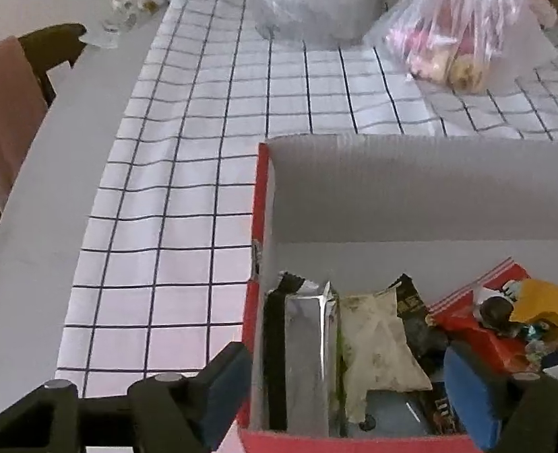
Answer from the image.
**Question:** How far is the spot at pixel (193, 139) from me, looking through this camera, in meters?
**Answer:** 0.528

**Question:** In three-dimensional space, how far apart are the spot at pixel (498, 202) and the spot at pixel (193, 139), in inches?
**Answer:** 12.4

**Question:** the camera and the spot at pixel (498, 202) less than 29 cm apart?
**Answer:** No

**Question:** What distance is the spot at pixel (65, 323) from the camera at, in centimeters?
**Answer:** 38.1

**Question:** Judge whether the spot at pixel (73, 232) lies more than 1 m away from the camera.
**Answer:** No

